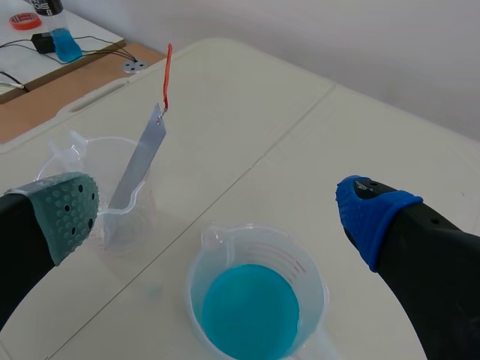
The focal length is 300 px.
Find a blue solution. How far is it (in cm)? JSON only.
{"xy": [67, 49], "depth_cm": 85.6}
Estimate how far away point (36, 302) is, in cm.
26.0
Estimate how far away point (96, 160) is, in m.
0.272
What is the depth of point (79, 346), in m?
0.239
